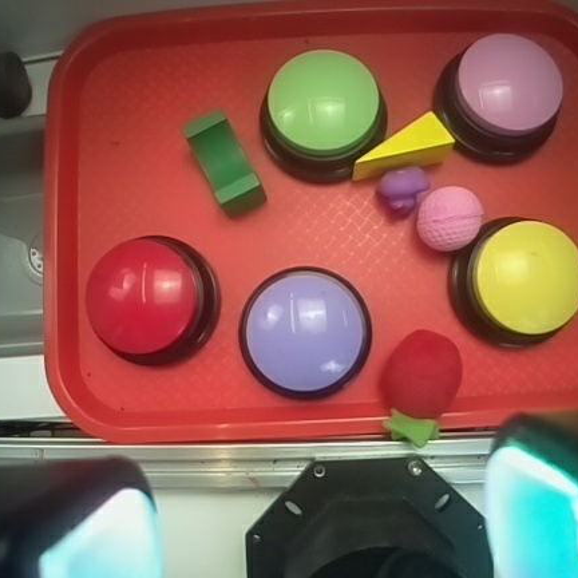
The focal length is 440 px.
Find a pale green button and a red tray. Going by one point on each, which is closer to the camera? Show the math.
Pale green button: at (324, 94), depth ≈ 27.5 cm
Red tray: at (139, 74), depth ≈ 31.3 cm
Comparison: 27.5 < 31.3
Closer to the camera: pale green button
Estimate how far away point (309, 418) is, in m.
0.294
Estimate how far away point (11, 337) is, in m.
0.303
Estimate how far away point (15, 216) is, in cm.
30.9
